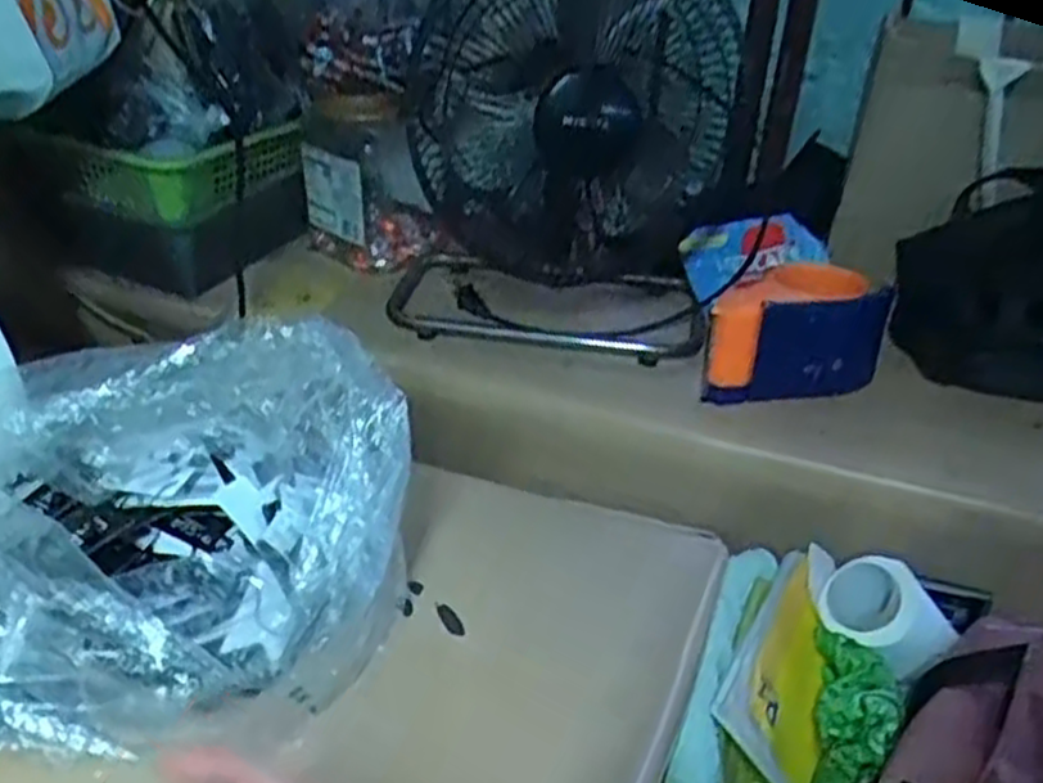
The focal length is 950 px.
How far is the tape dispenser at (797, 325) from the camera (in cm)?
76.8
